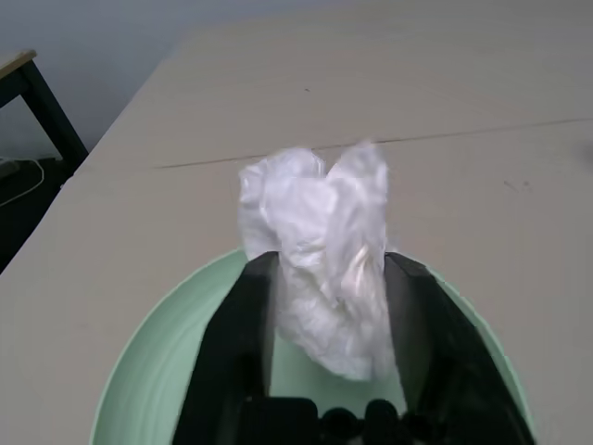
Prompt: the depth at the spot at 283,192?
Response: That's 11.7cm.

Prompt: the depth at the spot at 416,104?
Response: That's 40.9cm.

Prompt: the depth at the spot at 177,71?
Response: That's 62.4cm.

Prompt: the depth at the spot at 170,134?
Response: That's 45.1cm.

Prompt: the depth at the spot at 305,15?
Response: That's 75.5cm.

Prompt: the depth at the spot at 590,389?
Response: That's 17.7cm.

